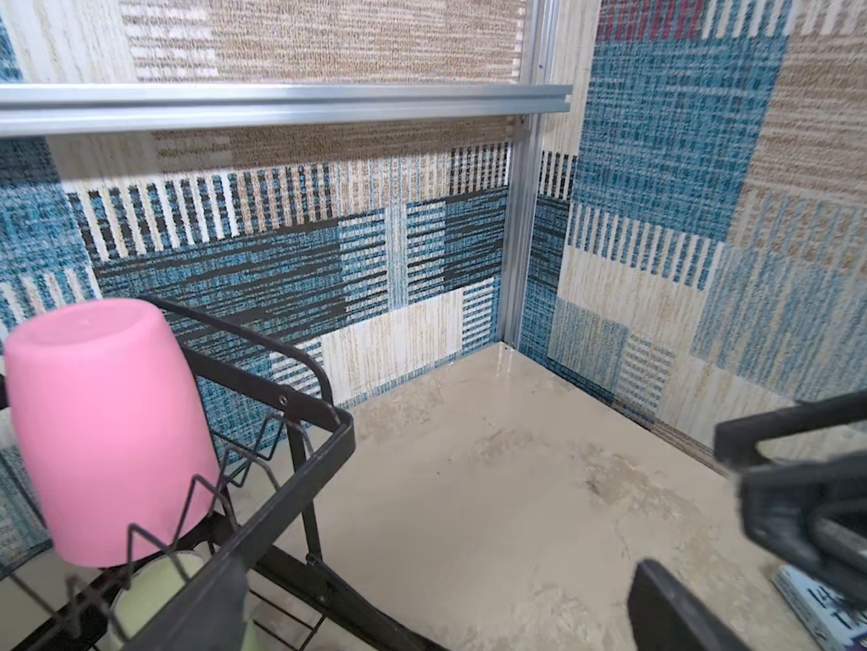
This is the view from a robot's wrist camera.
The side-to-side move that centers the gripper on the dish rack at 239,543 is 72 millimeters left.
The remaining forward travel before the fingers are even with the dish rack at 239,543 is 48 millimeters.
